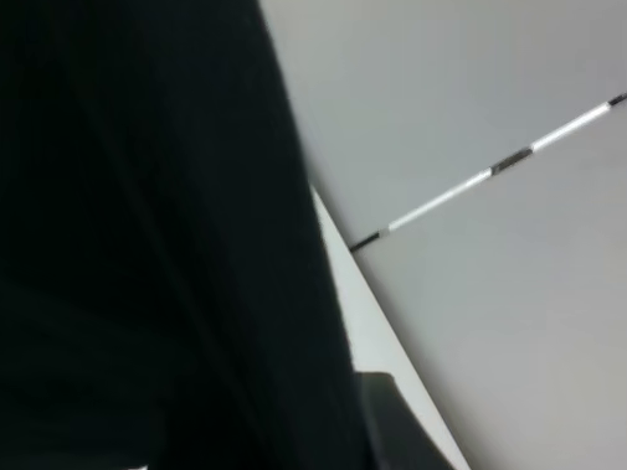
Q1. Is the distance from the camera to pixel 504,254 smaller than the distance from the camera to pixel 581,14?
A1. No.

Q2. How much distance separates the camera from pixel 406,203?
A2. 74.4 cm.

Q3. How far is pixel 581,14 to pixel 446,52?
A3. 11.9 cm.

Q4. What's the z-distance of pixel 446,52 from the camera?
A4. 65.8 cm.

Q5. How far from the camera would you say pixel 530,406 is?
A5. 73.2 cm.

